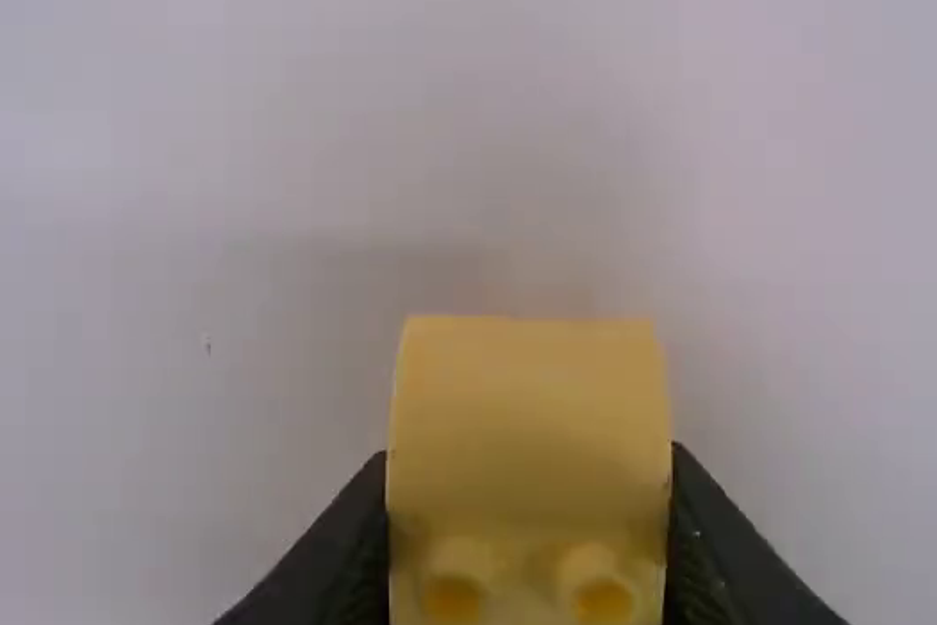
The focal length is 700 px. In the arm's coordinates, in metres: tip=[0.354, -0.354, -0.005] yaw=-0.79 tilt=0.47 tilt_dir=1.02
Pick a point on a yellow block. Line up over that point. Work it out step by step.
Yellow block: at (529, 413)
Going straight down, the gripper lands at: (529, 484)
Error right in the picture ≈ 0.001 m
Error up in the picture ≈ 0.013 m
Picture right, in the arm's axes = (cos(yaw), sin(yaw)) = (cos(-0.79), sin(-0.79)) = (0.704, -0.710)
Picture up, in the arm's axes = (-sin(yaw), cos(yaw)) = (0.710, 0.704)
Move = error right · picture right + error up · picture up = 0.001 · (0.704, -0.710) + 0.013 · (0.710, 0.704) = (0.010, 0.008) m
Target = tip + move = (0.354, -0.354) + (0.010, 0.008) = (0.364, -0.346) m
Distance to move = √(0.010² + 0.008²) = 0.013 m
Lined up already (within 0.02 m)? 0.013 < 0.02, so yes
